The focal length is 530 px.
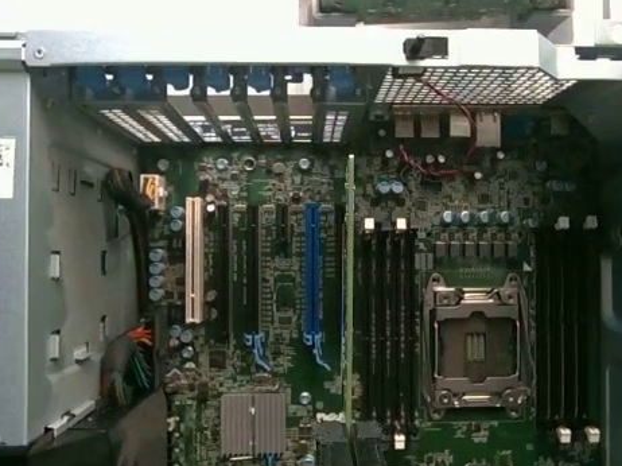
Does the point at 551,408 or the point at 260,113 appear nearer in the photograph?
the point at 260,113

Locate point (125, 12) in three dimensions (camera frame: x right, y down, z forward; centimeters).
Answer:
(-13.8, -16.5, 39.9)

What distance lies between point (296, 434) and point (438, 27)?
1.028 feet

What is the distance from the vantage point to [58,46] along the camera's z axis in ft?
0.751

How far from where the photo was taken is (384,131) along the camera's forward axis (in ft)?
1.202

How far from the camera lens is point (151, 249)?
37.5cm

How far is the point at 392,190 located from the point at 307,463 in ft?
0.651

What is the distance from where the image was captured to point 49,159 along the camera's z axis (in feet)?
0.820

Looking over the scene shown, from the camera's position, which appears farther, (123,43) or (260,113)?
(260,113)

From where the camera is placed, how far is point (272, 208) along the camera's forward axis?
37.6 centimetres

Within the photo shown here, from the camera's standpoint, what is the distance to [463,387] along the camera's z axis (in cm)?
36.8

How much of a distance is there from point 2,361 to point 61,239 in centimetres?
6.3

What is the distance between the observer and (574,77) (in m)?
0.245

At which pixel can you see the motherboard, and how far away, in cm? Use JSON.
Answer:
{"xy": [282, 303], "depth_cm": 37.4}

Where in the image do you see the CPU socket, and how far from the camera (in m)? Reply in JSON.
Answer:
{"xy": [478, 344], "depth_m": 0.371}

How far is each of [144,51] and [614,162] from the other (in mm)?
305

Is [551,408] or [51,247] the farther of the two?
[551,408]

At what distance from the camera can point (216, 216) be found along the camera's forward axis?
374mm

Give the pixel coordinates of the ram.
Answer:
(350,290)

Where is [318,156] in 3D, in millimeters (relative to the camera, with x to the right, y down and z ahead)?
(5, -54, 379)
